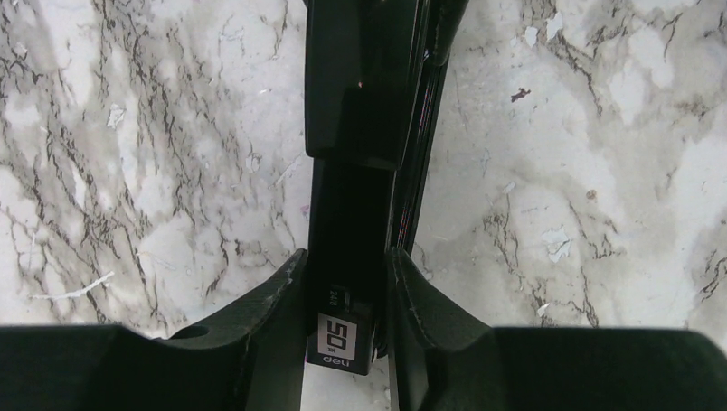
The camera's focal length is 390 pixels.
The distance from the camera to the point at [248, 169] is 18 cm.
Looking through the camera, the point at [543, 256] is about 17 cm away.
Measured point to point, the point at [143, 235] and the point at [328, 149] are 12 cm apart.
The point at [51, 188] lies at roughly 18 cm from the camera.
Looking through the camera, the point at [143, 235] is about 18 cm away.
In the depth comparison of the point at [195, 226] and the point at [328, 149], the closer one is the point at [328, 149].
Looking through the camera, the point at [271, 161] is about 18 cm away.
